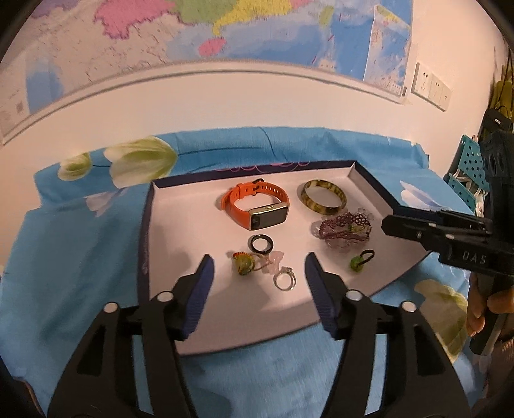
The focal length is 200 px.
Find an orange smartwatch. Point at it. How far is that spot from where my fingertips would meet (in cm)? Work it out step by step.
Where the fingertips would meet: pixel (258, 258), depth ≈ 13.1 cm
Orange smartwatch: pixel (265, 216), depth ≈ 19.7 cm
Ahead = object depth − fingertip depth = 19.7 − 13.1 = 6.6 cm
Right of the fingertips ≈ 0.7 cm
Down from the fingertips ≈ -2.5 cm
Distance = √(ahead² + right² + down²) = √(6.6² + 0.7² + (-2.5)²) = 7.1 cm
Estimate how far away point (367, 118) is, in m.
0.345
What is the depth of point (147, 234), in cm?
16.3
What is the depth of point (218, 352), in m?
0.113
